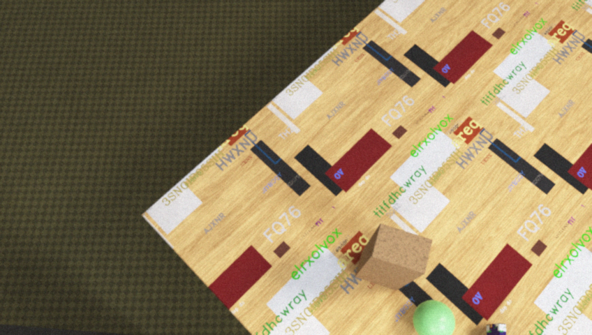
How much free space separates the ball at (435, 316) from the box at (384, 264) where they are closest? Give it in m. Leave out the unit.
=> 0.040
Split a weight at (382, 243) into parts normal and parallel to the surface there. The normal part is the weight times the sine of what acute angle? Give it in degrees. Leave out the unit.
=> 90
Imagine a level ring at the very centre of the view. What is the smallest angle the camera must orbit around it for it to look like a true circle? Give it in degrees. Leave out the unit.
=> 21
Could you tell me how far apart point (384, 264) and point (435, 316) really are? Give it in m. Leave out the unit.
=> 0.159
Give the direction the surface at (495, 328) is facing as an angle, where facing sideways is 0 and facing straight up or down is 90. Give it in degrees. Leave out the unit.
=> 0
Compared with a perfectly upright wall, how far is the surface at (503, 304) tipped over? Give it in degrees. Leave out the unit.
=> 90
